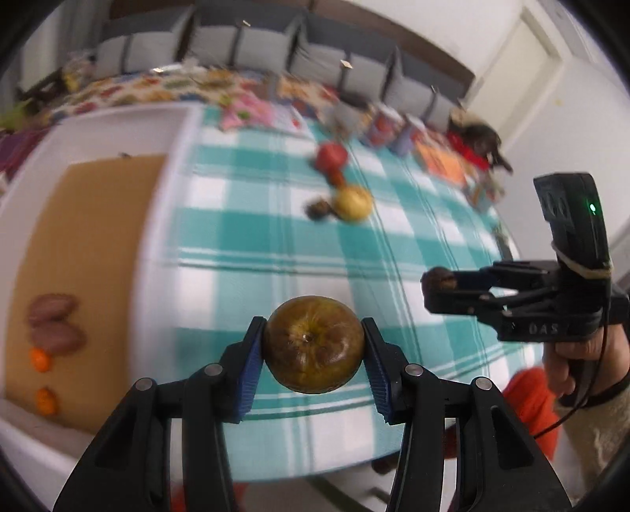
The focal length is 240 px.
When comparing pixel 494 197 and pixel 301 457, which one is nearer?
pixel 301 457

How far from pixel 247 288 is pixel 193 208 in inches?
5.99

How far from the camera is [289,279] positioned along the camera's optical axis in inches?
12.35

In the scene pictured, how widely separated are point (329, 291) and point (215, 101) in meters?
0.793

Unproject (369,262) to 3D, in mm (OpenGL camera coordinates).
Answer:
(89, -4, -371)

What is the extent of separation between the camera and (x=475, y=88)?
4.584ft

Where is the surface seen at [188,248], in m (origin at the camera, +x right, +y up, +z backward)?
(-0.162, 0.016, -0.290)

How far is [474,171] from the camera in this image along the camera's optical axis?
3.684 feet

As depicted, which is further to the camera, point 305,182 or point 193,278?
point 305,182

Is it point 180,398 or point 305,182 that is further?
point 305,182

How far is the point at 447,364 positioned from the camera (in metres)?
0.313

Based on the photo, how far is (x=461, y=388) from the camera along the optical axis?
6.5 cm

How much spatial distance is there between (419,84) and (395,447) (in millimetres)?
1654

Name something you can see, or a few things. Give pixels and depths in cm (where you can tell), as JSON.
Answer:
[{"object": "white box", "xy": [97, 244]}, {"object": "checked tablecloth", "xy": [244, 219], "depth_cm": 34.2}, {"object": "yellow fruit", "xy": [353, 202], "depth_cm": 37.0}, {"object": "small dark fruit", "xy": [320, 207], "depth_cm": 37.1}, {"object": "red apple", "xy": [332, 154], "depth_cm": 42.6}, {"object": "brown apple", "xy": [313, 343], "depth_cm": 9.5}]

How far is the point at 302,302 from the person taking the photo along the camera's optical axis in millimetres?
106

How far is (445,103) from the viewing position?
1149 mm

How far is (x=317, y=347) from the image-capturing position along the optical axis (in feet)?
0.308

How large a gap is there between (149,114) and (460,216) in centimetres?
74.6
